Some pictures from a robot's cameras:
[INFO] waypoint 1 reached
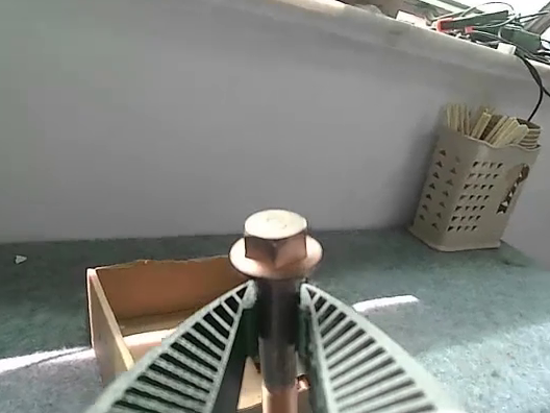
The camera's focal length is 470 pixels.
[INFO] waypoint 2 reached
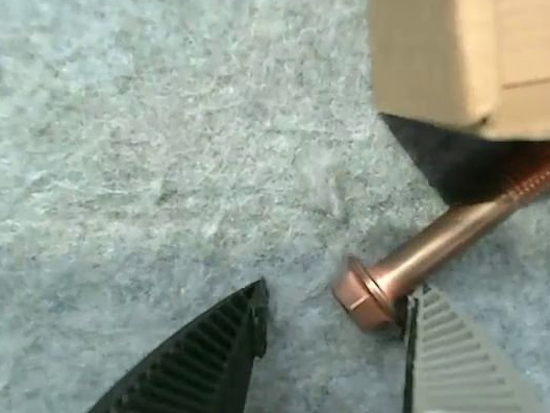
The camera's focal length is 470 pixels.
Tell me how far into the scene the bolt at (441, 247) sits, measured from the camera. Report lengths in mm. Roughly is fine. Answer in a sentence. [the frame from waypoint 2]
It's 107 mm away.
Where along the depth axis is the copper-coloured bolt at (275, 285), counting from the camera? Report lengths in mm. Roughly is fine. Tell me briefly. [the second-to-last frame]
Depth: 116 mm.
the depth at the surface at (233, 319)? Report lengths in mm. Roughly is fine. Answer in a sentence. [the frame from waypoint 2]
It's roughly 110 mm from the lens.
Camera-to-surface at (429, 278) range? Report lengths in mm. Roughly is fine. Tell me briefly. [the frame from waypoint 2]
118 mm from the camera.
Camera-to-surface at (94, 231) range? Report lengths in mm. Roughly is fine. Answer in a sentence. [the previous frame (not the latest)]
Its depth is about 481 mm.
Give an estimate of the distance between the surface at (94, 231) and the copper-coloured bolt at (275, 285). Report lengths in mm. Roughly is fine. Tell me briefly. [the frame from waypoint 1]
Roughly 408 mm in a straight line.
